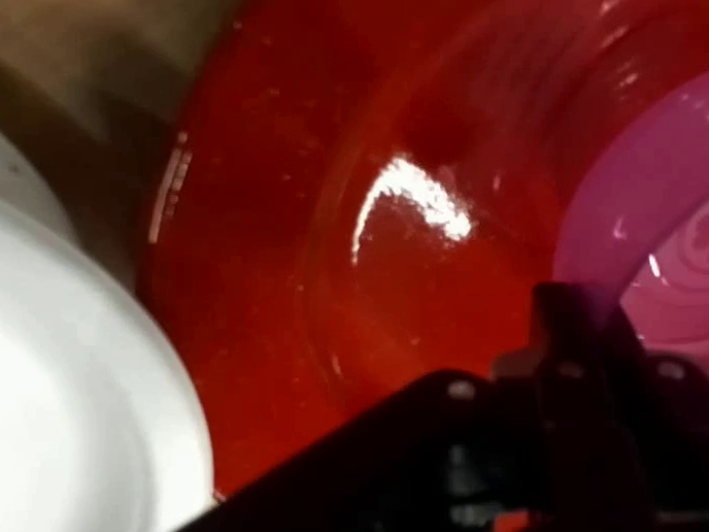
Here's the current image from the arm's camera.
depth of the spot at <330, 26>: 13.3 cm
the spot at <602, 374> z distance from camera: 12.3 cm
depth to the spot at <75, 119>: 14.9 cm
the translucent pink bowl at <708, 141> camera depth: 13.6 cm
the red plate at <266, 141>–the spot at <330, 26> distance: 2.4 cm
